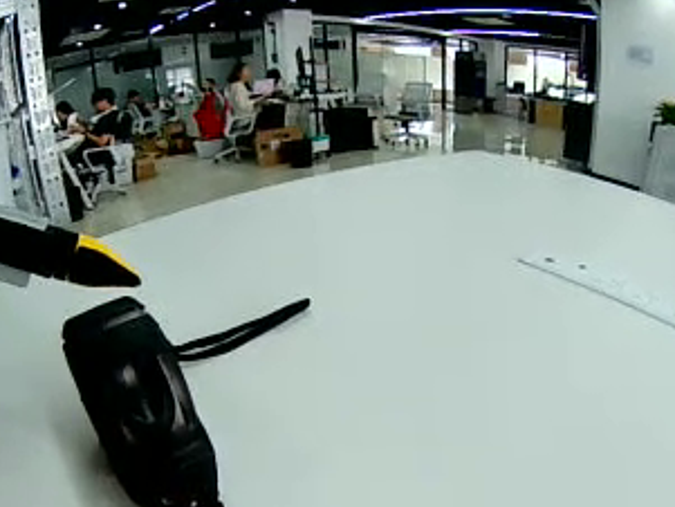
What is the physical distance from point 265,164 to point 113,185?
1.49 metres

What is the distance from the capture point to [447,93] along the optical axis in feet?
19.52

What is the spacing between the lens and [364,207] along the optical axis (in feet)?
2.04

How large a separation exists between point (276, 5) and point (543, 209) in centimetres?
631.6

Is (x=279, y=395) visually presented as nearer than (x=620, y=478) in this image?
No

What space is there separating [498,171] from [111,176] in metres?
4.16

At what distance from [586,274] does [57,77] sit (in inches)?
268.61

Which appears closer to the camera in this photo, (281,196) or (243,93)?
(281,196)

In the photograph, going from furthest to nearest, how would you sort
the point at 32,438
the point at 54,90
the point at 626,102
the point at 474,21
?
the point at 474,21 → the point at 54,90 → the point at 626,102 → the point at 32,438

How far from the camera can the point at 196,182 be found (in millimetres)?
4218

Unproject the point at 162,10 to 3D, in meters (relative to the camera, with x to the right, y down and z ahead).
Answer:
(-2.226, -3.445, 5.536)

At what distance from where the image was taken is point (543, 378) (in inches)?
10.66

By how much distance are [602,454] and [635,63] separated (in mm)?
5678

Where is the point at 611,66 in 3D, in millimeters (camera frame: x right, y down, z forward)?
(3025, -2351, 4499)

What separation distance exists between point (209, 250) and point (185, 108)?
18.845 ft

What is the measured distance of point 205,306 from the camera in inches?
14.76

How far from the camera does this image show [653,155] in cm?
133.5

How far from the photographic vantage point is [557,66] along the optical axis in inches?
212.35

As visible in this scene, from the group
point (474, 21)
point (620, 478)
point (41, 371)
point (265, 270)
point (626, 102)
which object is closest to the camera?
point (620, 478)

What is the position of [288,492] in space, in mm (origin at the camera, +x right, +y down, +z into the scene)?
(-22, 107, 194)

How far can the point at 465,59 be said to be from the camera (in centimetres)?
591.3

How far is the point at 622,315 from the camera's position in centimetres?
34.9

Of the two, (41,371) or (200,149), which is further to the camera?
(200,149)
